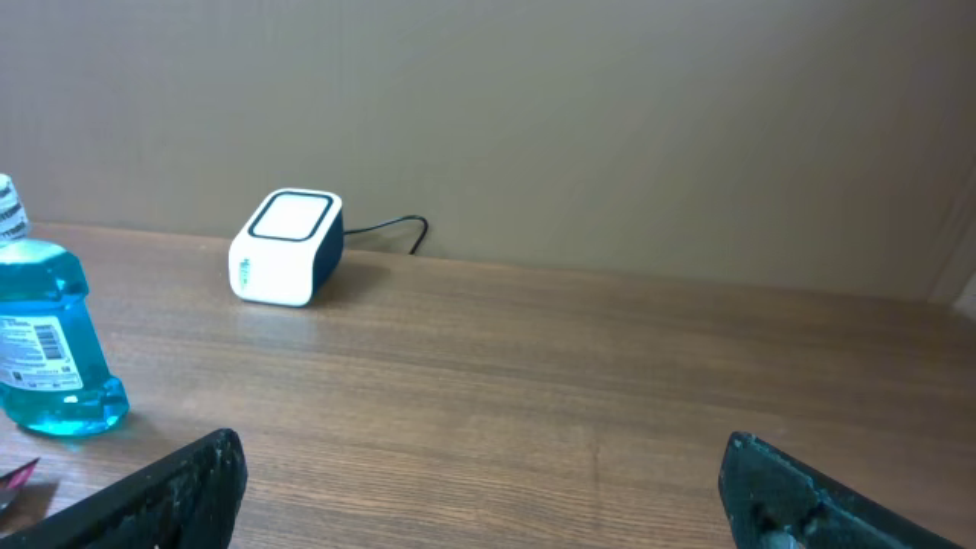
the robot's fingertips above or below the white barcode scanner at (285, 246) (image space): below
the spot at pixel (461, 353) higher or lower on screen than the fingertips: higher
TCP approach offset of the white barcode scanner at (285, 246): 0.387m
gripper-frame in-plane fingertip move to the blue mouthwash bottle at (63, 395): 0.276m to the left and 0.135m down
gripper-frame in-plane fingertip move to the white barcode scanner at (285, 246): 0.200m to the left and 0.110m down
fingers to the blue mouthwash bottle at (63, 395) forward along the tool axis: 0.184m
